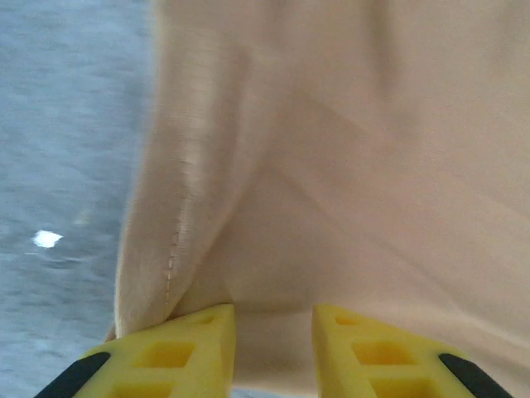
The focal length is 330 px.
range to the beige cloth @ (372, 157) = 9.9 centimetres
